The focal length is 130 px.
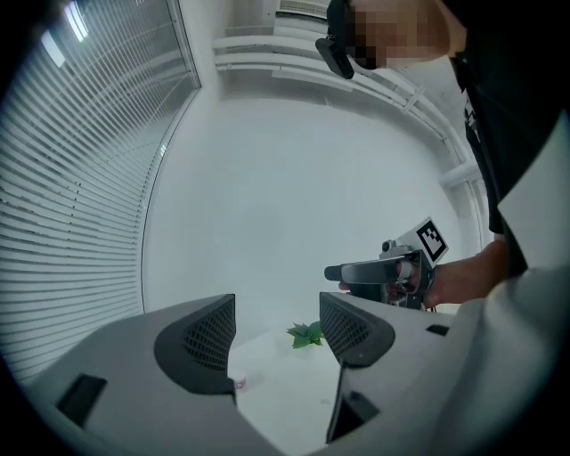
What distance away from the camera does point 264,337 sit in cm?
66.4

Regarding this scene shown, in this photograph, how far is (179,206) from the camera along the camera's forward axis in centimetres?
66.5

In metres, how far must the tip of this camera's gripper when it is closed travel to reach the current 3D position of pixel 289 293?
0.701

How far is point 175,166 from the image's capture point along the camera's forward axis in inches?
24.00

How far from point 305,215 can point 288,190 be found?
196 mm

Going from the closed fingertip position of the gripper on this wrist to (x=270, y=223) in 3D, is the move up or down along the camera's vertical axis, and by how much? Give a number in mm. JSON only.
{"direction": "up", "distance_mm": 79}

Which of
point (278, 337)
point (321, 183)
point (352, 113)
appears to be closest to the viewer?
point (278, 337)

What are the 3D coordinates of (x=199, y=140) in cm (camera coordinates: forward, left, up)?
(79.4, 62.8, 64.6)

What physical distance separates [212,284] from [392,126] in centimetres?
243.9

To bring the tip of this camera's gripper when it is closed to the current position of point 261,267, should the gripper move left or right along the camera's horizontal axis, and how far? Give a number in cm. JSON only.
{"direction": "left", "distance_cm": 13.7}

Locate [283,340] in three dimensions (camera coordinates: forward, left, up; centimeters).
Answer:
(66.4, 0.2, -68.0)

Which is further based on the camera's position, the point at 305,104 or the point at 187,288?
the point at 305,104

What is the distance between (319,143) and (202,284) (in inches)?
50.76

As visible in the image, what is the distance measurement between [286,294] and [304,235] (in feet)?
1.188

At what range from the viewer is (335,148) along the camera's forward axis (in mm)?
956

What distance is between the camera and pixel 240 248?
0.750m

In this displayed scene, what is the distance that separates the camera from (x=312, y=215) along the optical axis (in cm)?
82.9

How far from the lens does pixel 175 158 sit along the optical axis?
60.1 cm

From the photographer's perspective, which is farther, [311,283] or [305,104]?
[305,104]

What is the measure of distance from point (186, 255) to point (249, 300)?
0.465m

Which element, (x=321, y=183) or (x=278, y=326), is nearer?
(x=278, y=326)

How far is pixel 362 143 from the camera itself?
1.012 m

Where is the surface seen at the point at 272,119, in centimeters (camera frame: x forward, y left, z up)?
(93.9, 9.1, 89.6)

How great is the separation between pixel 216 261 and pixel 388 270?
0.802 metres

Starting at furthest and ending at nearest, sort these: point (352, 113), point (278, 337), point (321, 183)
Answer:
point (352, 113)
point (321, 183)
point (278, 337)

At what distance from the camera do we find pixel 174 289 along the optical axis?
58.7cm

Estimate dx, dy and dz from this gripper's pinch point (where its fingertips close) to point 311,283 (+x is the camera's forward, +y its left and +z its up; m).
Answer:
(0.647, -0.154, -0.283)
